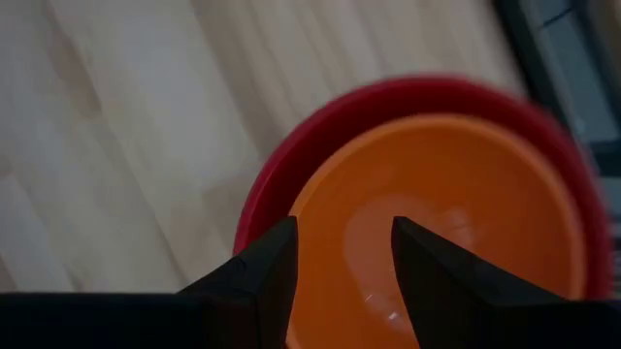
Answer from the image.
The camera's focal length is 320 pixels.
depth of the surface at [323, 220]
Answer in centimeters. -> Estimated at 23.6 centimeters.
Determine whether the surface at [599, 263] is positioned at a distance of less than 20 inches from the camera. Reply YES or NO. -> YES
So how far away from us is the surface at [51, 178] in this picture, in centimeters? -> Around 27.7 centimeters.
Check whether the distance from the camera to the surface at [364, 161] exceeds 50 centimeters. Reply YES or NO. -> NO
